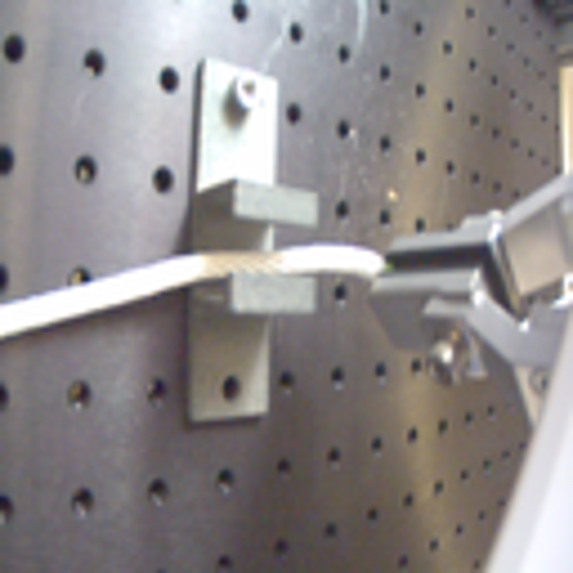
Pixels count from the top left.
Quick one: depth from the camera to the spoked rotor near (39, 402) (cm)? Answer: I don't see any spoked rotor in this image.
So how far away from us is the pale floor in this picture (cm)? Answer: No pale floor in view, so I can't say.
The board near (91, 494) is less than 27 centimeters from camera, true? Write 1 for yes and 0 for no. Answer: 1
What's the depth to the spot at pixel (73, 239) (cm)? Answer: 12.6 centimeters
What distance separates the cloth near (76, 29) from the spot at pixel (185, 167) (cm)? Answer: I don't see any cloth in this image.
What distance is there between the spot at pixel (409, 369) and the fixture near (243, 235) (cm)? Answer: 10.3 centimeters
